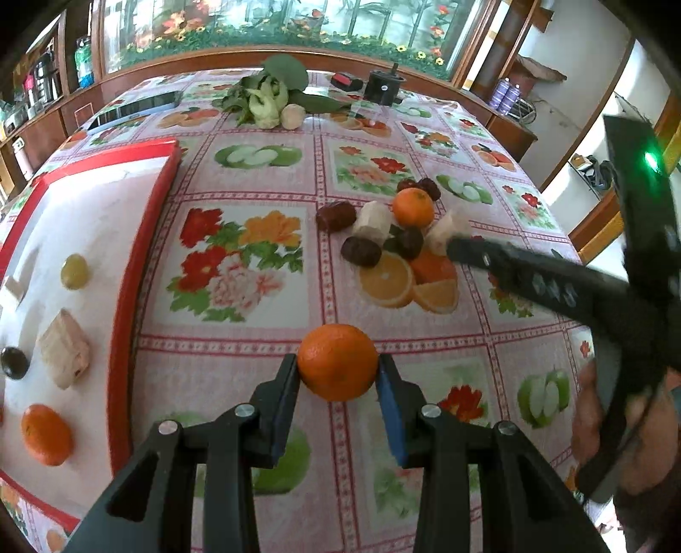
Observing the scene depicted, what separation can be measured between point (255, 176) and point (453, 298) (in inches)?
7.51

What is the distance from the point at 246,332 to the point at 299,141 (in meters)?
0.21

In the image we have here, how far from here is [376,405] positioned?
133mm

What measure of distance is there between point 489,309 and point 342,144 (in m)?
0.23

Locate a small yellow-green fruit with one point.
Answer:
[75,271]

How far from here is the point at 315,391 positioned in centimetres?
10.6

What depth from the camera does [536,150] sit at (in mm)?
1044

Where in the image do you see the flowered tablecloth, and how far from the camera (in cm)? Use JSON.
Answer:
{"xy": [238, 272], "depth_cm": 15.6}

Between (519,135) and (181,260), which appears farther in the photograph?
(519,135)

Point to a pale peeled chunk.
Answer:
[65, 348]

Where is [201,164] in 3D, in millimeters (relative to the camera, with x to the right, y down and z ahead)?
(-127, -120, 201)

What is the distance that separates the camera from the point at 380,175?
0.792ft

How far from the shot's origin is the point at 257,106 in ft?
0.76

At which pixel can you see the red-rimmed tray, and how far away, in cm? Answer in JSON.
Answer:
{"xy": [127, 272], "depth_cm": 10.8}

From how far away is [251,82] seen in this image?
240mm

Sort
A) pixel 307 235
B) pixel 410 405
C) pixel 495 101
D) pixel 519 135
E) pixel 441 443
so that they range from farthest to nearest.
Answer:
pixel 519 135 → pixel 495 101 → pixel 307 235 → pixel 410 405 → pixel 441 443

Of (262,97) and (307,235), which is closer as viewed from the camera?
(307,235)

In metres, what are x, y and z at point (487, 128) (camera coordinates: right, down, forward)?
(0.806, -0.877, 1.017)

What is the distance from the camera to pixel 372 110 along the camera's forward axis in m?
0.35

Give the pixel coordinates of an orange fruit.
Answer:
(46, 434)

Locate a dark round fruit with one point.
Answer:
(14,363)

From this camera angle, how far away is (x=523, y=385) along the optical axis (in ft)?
0.52

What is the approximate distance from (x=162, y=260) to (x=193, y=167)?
0.11m
